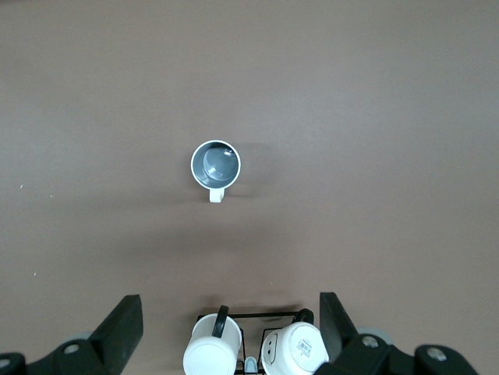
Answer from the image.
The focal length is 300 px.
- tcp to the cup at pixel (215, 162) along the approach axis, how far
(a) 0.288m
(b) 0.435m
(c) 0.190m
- (b)
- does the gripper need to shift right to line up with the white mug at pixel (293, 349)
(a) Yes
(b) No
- (a)
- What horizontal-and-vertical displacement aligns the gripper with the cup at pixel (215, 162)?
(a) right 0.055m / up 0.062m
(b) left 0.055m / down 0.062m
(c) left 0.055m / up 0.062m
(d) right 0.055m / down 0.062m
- (c)
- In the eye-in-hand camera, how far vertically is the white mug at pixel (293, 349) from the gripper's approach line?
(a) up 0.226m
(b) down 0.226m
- (b)
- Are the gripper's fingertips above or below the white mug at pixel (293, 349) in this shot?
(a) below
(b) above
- (b)
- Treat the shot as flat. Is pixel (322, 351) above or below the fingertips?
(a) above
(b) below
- (b)
